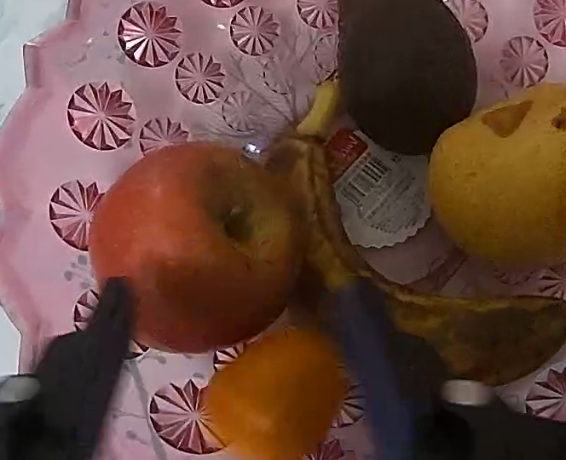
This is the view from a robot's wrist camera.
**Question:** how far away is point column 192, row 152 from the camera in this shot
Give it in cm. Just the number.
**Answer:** 15.1

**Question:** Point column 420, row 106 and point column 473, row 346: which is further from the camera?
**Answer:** point column 420, row 106

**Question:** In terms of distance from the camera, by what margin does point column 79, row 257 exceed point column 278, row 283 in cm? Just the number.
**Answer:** 2.5

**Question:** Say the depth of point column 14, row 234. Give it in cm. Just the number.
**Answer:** 16.3

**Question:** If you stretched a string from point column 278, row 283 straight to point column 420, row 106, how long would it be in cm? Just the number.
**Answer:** 8.6

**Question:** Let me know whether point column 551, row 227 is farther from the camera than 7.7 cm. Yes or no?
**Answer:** yes

